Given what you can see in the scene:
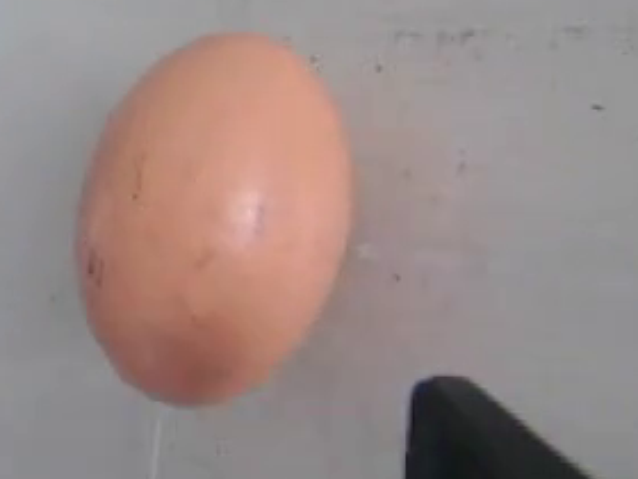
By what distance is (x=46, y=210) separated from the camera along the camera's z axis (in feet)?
0.745

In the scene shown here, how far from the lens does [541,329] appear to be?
0.577 feet

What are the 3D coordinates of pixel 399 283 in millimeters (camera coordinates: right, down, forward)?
(13, 7, 187)

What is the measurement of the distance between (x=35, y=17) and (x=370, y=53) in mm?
82

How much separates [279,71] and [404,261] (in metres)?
0.040

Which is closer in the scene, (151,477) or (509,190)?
(509,190)

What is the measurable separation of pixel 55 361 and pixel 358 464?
0.069m

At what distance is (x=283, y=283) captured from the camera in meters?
0.158

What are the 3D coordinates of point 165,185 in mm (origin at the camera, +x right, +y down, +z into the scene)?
(-22, -7, 158)

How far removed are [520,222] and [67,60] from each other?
10.2 centimetres

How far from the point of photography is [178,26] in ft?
0.703

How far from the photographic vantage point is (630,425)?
16.9 cm

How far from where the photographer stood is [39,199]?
0.748 feet

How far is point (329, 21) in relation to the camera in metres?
0.198

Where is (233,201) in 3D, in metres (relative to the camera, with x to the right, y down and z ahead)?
(-0.012, -0.005, 0.156)

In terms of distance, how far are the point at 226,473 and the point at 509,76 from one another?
0.272ft

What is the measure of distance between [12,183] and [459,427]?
0.493 feet

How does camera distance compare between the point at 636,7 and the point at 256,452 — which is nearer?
the point at 636,7

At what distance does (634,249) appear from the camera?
0.171 m

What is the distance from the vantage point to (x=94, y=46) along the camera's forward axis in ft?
0.736

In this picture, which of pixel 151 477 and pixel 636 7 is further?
pixel 151 477
